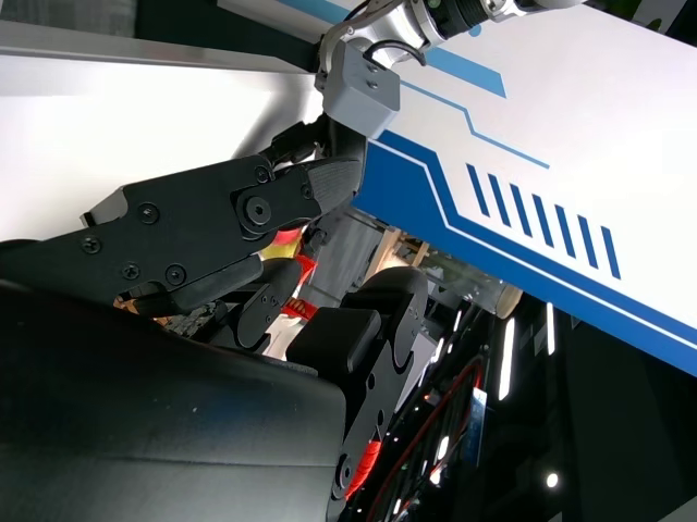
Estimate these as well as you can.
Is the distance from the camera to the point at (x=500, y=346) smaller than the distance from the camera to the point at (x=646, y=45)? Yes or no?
No
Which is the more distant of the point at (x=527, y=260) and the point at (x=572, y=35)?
The point at (x=527, y=260)
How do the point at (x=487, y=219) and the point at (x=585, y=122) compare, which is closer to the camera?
The point at (x=585, y=122)
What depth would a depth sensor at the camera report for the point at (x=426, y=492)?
Approx. 144.5 inches
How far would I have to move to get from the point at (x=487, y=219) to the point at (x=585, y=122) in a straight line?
Approx. 11.3 inches
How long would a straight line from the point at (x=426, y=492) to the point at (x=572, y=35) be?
Approx. 147.1 inches
